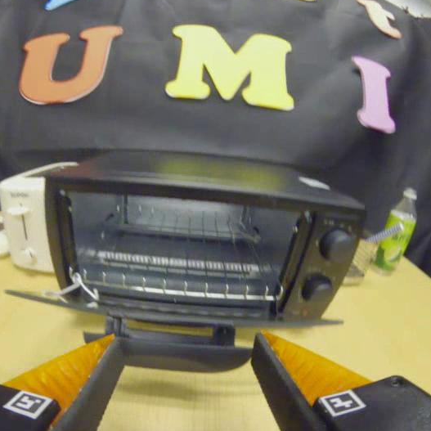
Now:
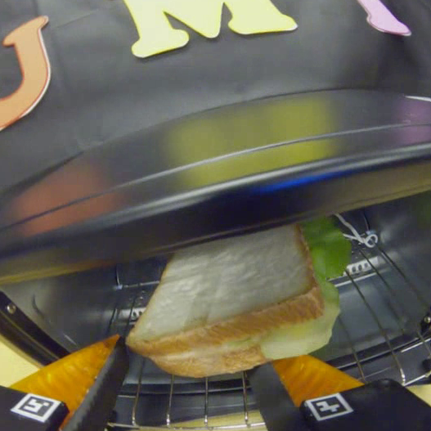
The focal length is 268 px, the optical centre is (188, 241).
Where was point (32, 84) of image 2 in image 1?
[83, 81]
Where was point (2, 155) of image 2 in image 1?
[32, 124]
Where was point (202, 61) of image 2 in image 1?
[209, 114]
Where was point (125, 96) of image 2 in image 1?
[144, 120]
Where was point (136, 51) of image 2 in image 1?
[168, 88]
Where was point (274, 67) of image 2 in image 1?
[256, 135]
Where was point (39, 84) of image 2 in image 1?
[88, 83]
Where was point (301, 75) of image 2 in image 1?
[272, 146]
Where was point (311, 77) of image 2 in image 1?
[279, 150]
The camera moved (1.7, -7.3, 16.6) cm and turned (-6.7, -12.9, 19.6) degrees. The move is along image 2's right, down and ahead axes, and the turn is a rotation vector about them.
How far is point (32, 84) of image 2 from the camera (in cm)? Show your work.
Match in image 1: (83, 81)
Lens distortion: too large to triangulate
Depth by eye ≈ 41.1 cm
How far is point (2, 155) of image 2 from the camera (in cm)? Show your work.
Match in image 1: (32, 124)
Lens distortion: too large to triangulate
Depth by eye ≈ 48.7 cm
